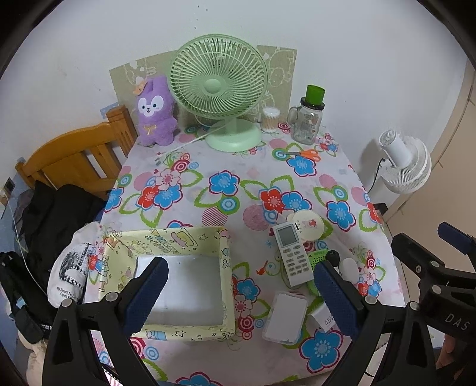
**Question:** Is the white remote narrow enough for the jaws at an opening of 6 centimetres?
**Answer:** yes

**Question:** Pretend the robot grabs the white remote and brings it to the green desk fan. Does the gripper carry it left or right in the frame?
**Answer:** left

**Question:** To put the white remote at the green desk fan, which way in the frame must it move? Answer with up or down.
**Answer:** up

